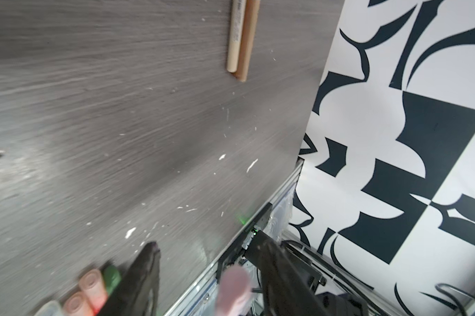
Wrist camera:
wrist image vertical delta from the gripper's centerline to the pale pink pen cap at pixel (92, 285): 104 millimetres down
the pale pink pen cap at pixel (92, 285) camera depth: 186 millimetres
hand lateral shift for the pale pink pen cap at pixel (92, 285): 91 millimetres left
